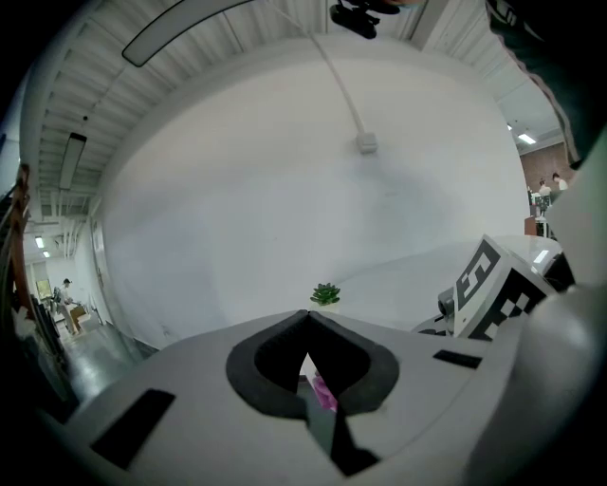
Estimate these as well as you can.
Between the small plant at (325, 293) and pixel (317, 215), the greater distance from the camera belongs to pixel (317, 215).
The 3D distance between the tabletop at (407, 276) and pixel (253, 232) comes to 697 mm.
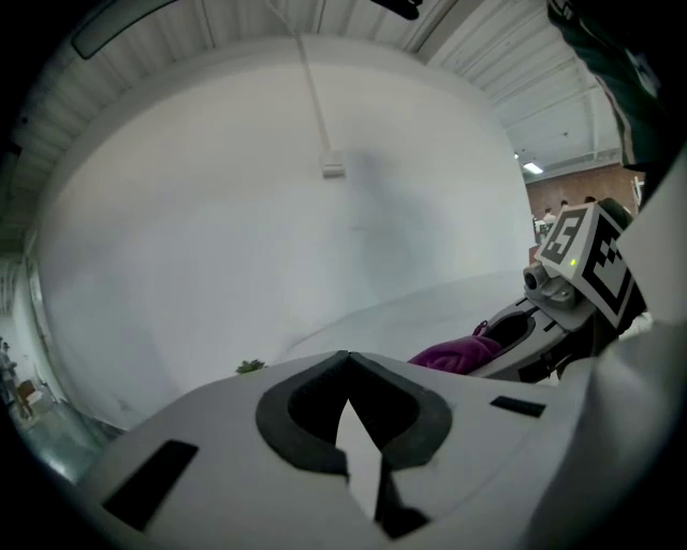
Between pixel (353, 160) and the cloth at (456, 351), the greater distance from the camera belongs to pixel (353, 160).
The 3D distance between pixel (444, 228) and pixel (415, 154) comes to 392 mm.
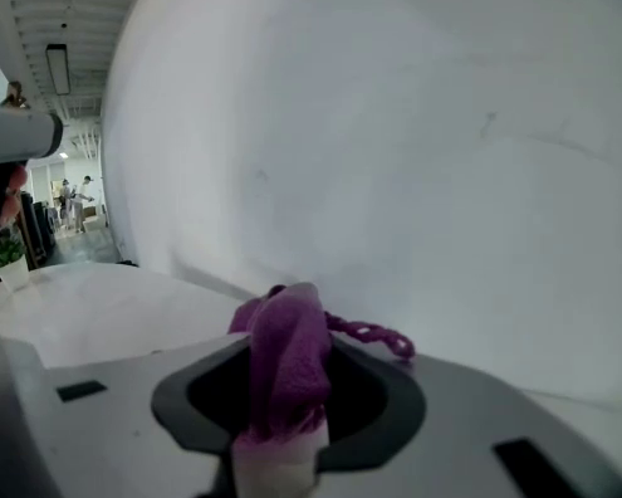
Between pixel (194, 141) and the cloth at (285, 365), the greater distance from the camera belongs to pixel (194, 141).
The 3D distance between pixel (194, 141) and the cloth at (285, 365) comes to 268 mm.
